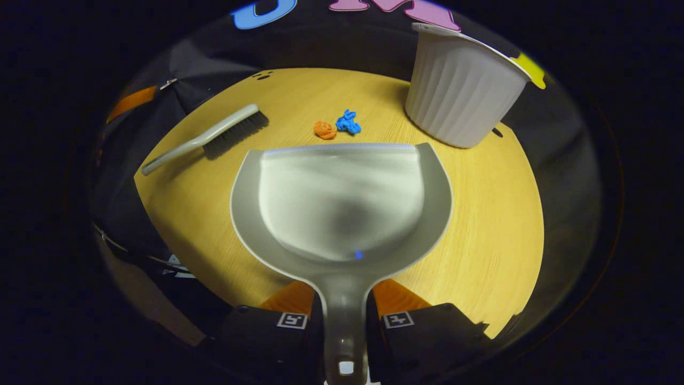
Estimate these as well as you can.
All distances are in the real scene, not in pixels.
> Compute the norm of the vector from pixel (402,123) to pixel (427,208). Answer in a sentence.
My estimate is 0.218 metres.
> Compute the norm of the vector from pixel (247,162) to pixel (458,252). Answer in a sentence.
My estimate is 0.282 metres.
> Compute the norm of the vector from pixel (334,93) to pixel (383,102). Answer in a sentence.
My estimate is 0.127 metres.
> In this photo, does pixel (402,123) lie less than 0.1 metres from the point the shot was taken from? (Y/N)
N
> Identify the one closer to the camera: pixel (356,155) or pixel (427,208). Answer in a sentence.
Pixel (427,208) is nearer.
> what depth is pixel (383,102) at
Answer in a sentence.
I'd say 0.331 metres.
